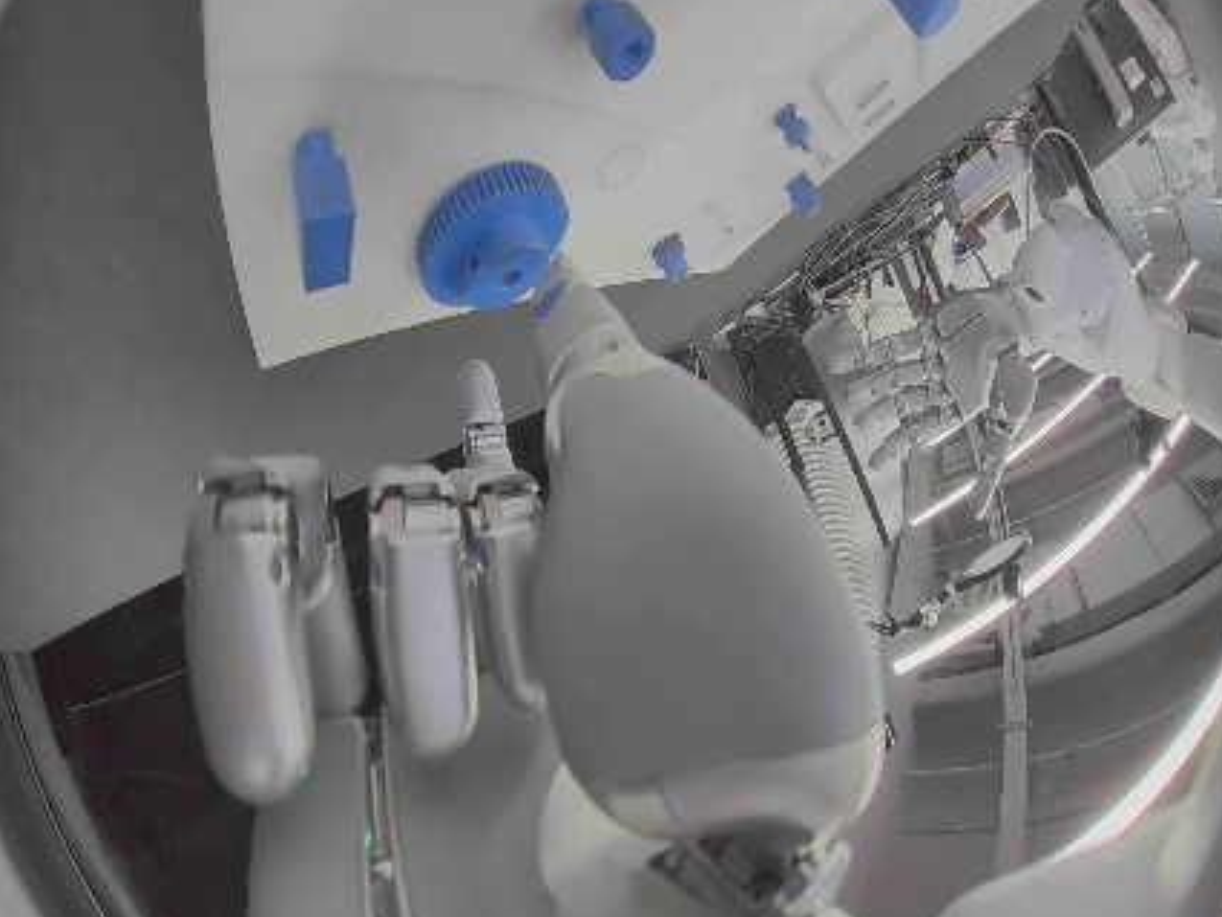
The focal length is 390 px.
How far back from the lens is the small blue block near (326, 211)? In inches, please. 2.7 inches from the camera.
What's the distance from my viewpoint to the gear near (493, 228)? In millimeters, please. 125 millimeters, roughly.
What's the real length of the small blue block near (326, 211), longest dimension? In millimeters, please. Roughly 32 millimeters at its longest.
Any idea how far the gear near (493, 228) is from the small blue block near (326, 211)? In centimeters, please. I get 6.5 centimeters.
